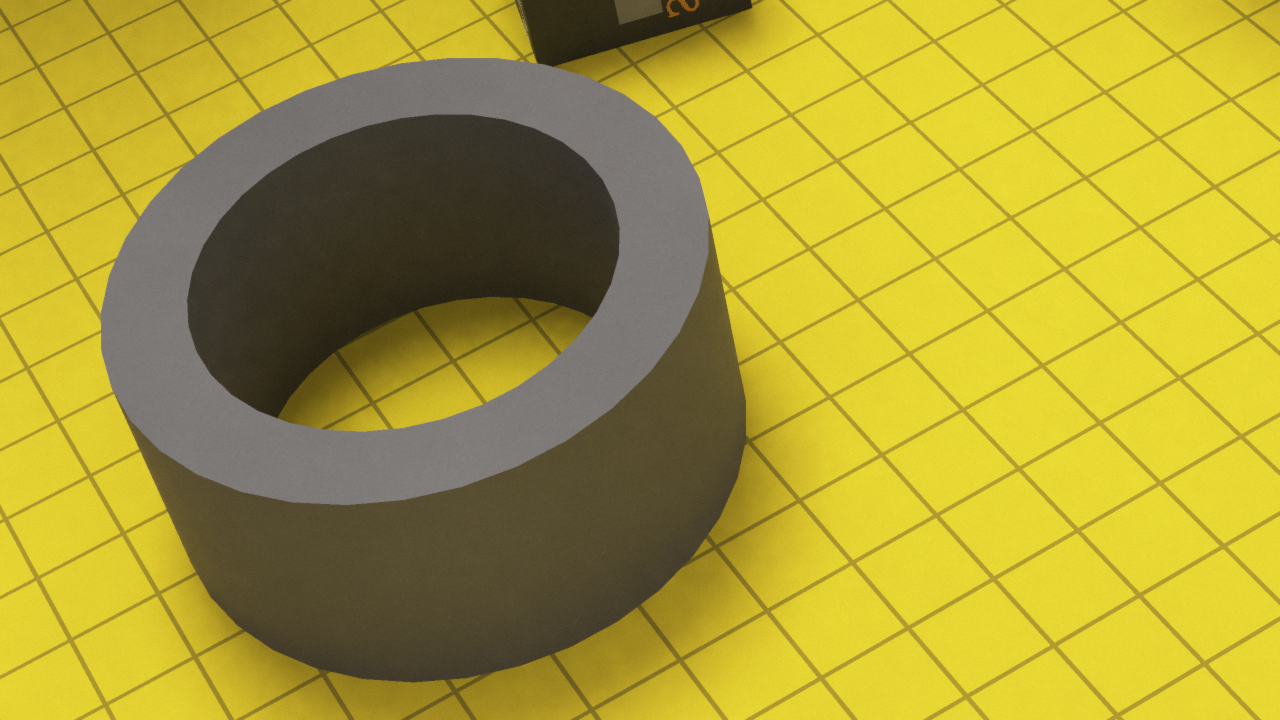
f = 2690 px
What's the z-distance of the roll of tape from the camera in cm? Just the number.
42.7

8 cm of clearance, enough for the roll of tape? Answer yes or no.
No

